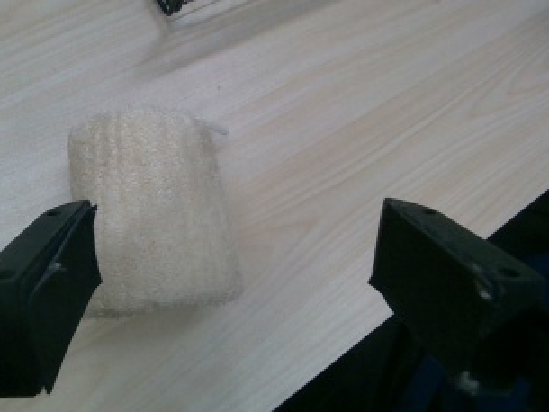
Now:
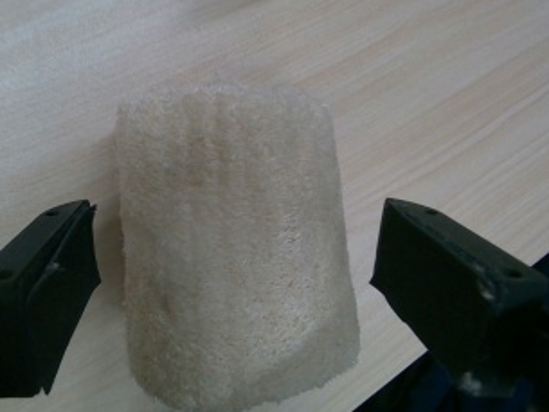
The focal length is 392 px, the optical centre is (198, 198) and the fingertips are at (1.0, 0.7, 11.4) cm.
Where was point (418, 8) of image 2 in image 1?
[308, 63]
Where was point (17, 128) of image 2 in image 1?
[7, 158]
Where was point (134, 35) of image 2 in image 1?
[91, 94]
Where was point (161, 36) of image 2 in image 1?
[110, 94]
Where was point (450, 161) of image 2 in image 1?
[356, 174]
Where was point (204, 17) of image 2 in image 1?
[141, 80]
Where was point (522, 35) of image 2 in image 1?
[403, 77]
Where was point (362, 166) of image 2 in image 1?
[277, 179]
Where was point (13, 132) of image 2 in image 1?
[4, 161]
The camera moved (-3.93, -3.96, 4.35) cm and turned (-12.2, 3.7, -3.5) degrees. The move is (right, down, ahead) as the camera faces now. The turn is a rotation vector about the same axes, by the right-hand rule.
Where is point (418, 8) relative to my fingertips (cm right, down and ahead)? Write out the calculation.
In image 1: (308, 63)
Lens distortion: small
Corrected for the turn = (308, 63) rotated by (12.2, -3.7, 3.5) degrees = (302, -29)
Shift in x = 302 - 418 = -116 px
Pixels from centre = 302 - 198 = 104 px
Depth = (focal length * move right - pixels from centre * move ahead) / shift = (392 * (-3.93) - 104 * 4.35) / (-116) = (-1540.56 - 452.4) / (-116) = -1992.96 / (-116) = 17.2 cm
Right of the camera ~ 9.8 cm
Down from the camera ~ -8.5 cm
Offset = (right, down, depth) - fingertips = (9.8, -8.5, 17.2) - (1.0, 0.7, 11.4) = (8.8, -9.2, 5.8) cm
Would closing now pinch that exact spot? no
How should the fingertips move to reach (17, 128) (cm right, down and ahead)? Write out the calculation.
In image 1: (7, 158)
Lens distortion: small
Corrected for the turn = (7, 158) rotated by (12.2, -3.7, 3.5) degrees = (-30, 54)
Shift in y = 54 - 128 = -74 px
Pixels from centre = 54 - 198 = -144 px
Depth = (focal length * move down - pixels from centre * move ahead) / shift = (392 * (-3.96) - (-144) * 4.35) / (-74) = (-1552.32 - (-626.4)) / (-74) = -925.92 / (-74) = 12.5 cm
Right of the camera = (x - centre x) * depth / focal length = (17 - 198) * 12.5 / 392 = -5.8 cm
Down from the camera = (y - centre y) * depth / focal length = (128 - 198) * 12.5 / 392 = -2.2 cm
Offset = (right, down, depth) - fingertips = (-5.8, -2.2, 12.5) - (1.0, 0.7, 11.4) = (-6.8, -2.9, 1.1) cm
Would closing now pinch that exact spot? no
